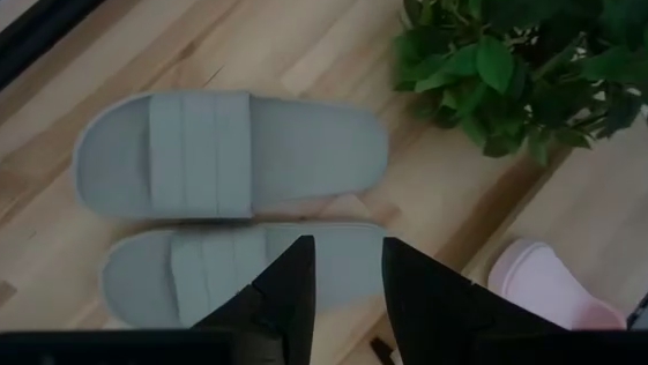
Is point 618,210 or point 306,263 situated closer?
point 306,263

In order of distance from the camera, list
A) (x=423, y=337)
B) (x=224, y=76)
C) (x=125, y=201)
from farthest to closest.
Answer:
(x=224, y=76) > (x=125, y=201) > (x=423, y=337)

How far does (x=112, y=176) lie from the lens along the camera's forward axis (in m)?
0.262

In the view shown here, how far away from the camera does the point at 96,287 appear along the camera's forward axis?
30.3cm

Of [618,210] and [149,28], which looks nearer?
[149,28]

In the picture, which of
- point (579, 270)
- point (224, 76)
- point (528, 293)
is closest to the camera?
point (224, 76)

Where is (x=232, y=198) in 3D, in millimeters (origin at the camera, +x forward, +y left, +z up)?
(272, 67, -12)

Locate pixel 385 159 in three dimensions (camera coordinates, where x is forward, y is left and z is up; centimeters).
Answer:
(34.4, -5.6, 2.0)

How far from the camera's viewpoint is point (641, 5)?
0.225 metres

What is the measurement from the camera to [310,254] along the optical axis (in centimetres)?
9.1

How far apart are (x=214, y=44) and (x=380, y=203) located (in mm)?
216

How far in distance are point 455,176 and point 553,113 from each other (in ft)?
0.445

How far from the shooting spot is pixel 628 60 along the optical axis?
23.8 cm

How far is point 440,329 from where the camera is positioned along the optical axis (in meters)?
0.067

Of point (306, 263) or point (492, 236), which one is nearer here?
point (306, 263)

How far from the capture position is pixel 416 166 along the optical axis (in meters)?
0.395

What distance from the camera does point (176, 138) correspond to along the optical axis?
0.260m

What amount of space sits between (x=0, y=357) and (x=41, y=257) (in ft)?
1.051

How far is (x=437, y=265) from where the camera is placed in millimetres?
84

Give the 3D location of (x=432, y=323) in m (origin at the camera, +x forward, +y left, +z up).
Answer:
(0.070, -0.021, -0.027)

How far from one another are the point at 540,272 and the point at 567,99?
179 mm

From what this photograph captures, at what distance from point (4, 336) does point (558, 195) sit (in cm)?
47.0

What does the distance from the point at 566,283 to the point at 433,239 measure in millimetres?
138
